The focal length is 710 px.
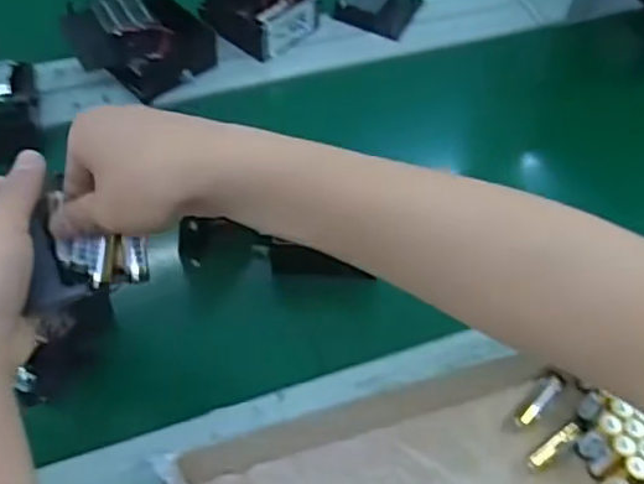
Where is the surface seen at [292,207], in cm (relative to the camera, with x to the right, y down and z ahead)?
(-1.4, -1.7, 35.2)

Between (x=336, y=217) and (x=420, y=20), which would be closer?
(x=336, y=217)

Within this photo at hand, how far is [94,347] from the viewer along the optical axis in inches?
20.58

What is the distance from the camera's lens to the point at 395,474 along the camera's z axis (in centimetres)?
45.2

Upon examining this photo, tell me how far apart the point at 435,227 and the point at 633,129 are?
643 mm

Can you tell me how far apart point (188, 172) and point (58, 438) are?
0.866 feet

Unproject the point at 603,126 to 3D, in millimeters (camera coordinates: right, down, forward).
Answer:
(353, -144, 894)

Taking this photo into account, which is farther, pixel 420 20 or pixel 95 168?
pixel 420 20

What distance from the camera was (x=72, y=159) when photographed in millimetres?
411

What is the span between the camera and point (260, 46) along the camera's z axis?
2.270ft

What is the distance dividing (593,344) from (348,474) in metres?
0.201

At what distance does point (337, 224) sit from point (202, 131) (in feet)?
0.265

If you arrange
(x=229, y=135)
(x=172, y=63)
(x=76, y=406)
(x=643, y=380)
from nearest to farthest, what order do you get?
(x=643, y=380) → (x=229, y=135) → (x=76, y=406) → (x=172, y=63)

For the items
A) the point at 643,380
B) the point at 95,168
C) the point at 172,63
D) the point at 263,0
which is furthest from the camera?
the point at 263,0

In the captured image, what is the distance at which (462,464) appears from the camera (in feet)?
1.505

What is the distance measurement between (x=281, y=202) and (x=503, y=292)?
11.5 centimetres

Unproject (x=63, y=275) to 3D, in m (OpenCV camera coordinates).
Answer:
(-0.160, 0.021, 0.438)

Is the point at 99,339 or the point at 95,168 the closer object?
the point at 95,168

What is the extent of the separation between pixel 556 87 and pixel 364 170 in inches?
23.69

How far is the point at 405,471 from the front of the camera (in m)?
0.454

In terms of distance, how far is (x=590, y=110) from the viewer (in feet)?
2.929

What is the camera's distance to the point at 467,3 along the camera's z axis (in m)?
0.773

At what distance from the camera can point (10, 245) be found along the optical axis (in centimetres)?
37.6
